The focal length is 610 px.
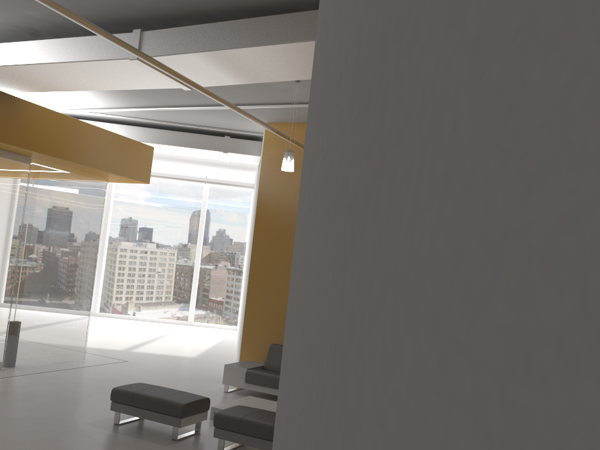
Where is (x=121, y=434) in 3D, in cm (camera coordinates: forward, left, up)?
(655, 194, -227)

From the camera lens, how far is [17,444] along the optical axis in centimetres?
583

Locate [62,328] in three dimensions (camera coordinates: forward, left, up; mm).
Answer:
(10224, 4018, -1758)

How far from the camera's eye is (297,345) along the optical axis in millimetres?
1978

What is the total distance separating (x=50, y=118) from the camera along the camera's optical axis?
908cm

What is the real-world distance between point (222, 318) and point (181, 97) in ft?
33.0

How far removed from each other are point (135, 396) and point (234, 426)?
1.32 m

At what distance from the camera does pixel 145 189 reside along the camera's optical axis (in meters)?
18.4

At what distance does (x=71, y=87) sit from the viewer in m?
7.91

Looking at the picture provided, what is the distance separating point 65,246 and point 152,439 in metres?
4.77

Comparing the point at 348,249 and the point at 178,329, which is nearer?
the point at 348,249

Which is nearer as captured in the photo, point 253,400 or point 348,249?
point 348,249

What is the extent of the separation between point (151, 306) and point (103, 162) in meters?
8.83

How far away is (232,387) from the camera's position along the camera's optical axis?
383 inches

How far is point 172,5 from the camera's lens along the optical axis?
243 inches

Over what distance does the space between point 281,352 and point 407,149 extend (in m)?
9.07

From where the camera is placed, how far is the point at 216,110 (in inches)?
403

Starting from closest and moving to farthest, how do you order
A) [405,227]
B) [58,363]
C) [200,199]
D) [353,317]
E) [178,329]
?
[405,227], [353,317], [58,363], [178,329], [200,199]

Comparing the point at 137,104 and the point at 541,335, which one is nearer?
the point at 541,335

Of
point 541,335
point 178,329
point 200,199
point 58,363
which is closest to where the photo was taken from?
point 541,335

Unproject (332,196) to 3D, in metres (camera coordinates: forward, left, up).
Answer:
(1.57, -0.08, 0.07)

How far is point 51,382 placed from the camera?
341 inches

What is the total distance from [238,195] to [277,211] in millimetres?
8399
